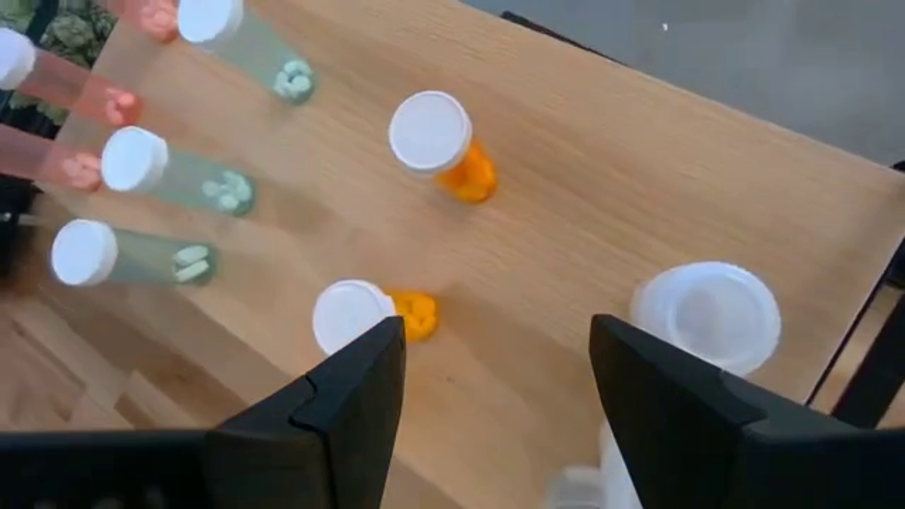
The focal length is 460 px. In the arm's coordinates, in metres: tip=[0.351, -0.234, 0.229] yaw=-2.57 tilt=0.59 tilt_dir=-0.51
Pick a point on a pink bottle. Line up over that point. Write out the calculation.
Pink bottle: at (38, 160)
Spot straight below the gripper: (548, 330)
Gap right in the image ~ -0.261 m
Gap up in the image ~ 0.086 m
Image right, in the arm's axes = (cos(yaw), sin(yaw)) = (cos(-2.57), sin(-2.57)) = (-0.841, -0.541)
Image up, in the arm's axes = (-sin(yaw), cos(yaw)) = (0.541, -0.841)
Move = gap right * image right + gap up * image up = -0.261 * (-0.841, -0.541) + 0.086 * (0.541, -0.841) = (0.266, 0.069) m
New position = tip + move = (0.351, -0.234) + (0.266, 0.069) = (0.617, -0.165) m
Length of the move = sqrt(0.266**2 + 0.069**2) = 0.275 m
Already lined up (within 0.02 m)? 0.275 >= 0.02, so no
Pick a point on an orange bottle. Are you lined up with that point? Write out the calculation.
Orange bottle: at (434, 146)
Spot straight below the gripper: (548, 330)
Gap right in the image ~ -0.026 m
Gap up in the image ~ 0.057 m
Image right, in the arm's axes = (cos(yaw), sin(yaw)) = (cos(-2.57), sin(-2.57)) = (-0.841, -0.541)
Image up, in the arm's axes = (-sin(yaw), cos(yaw)) = (0.541, -0.841)
Move = gap right * image right + gap up * image up = -0.026 * (-0.841, -0.541) + 0.057 * (0.541, -0.841) = (0.053, -0.034) m
New position = tip + move = (0.351, -0.234) + (0.053, -0.034) = (0.404, -0.268) m
Length of the move = sqrt(0.053**2 + (-0.034)**2) = 0.063 m
Lined up (within 0.02 m)? 0.063 >= 0.02, so no
